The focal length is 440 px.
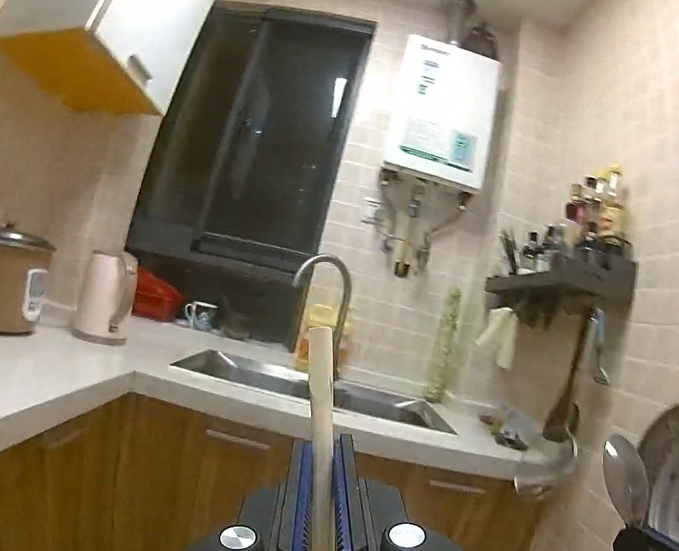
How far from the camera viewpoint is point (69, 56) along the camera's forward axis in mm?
831

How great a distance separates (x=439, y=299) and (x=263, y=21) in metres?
1.297

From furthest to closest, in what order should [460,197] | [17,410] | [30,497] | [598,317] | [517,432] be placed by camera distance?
[460,197] → [517,432] → [598,317] → [30,497] → [17,410]

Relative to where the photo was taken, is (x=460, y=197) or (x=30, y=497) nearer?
(x=30, y=497)

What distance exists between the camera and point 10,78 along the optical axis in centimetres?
85.2

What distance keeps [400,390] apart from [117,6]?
1.383 metres

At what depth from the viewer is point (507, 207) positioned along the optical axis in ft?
4.420

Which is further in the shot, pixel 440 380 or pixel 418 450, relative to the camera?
pixel 440 380

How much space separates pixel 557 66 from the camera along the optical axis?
139.1cm

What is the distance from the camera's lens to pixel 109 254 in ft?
3.396

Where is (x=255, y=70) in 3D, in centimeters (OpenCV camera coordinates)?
(-31.5, -81.2, 157.6)

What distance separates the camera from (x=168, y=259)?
1.513 metres

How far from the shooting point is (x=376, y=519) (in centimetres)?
8.0

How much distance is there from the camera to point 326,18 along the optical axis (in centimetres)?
154.7

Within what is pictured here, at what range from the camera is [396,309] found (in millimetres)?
1471

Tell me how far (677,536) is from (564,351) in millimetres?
614

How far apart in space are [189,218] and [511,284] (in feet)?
3.629

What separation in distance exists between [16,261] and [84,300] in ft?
0.830

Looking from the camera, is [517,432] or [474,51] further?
[474,51]

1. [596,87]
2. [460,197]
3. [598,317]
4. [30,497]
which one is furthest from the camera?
[460,197]

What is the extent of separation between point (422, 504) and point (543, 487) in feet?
0.911

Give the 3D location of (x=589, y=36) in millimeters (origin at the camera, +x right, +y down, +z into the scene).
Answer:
(853, -860, 1183)

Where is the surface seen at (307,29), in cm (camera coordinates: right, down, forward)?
(-11.9, -100.4, 158.2)
